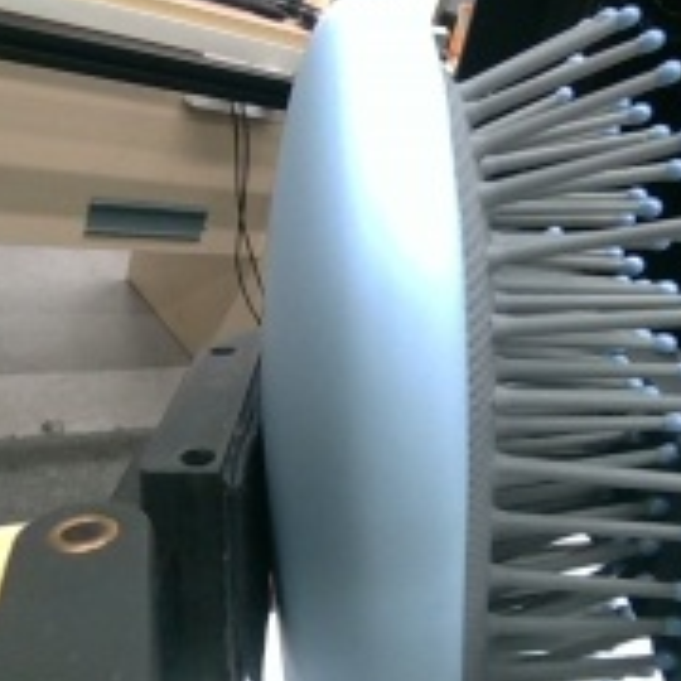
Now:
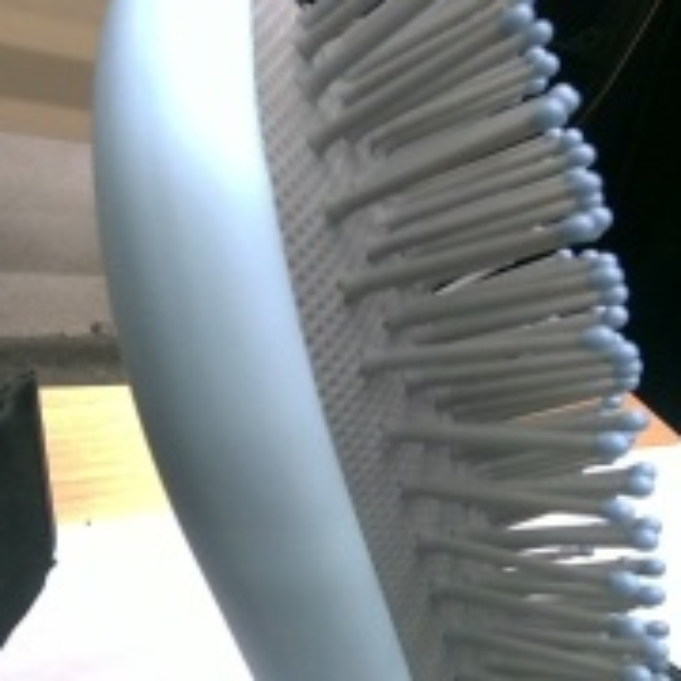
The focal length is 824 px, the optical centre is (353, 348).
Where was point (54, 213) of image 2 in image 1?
[2, 313]
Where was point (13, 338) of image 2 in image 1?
out of view
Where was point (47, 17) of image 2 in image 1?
out of view
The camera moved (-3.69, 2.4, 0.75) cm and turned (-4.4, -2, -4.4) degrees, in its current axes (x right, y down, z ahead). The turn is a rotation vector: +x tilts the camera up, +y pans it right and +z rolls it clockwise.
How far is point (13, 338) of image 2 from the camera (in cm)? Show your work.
Match in image 1: out of view, so can't triangulate
Estimated depth ≈ 134.0 cm
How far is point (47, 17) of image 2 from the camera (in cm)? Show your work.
Match in image 1: out of view, so can't triangulate
Estimated depth ≈ 114.7 cm
